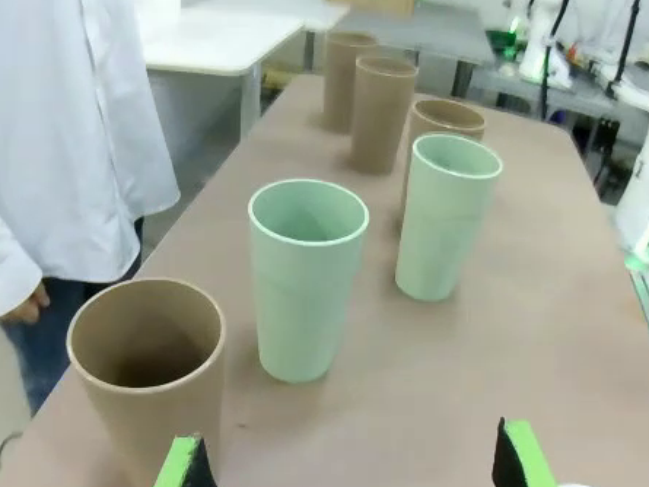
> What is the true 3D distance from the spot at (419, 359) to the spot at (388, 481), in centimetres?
about 13.9 cm
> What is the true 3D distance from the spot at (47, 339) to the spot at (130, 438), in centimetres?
about 61.4 cm
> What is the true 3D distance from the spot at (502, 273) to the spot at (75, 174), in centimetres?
about 54.3 cm
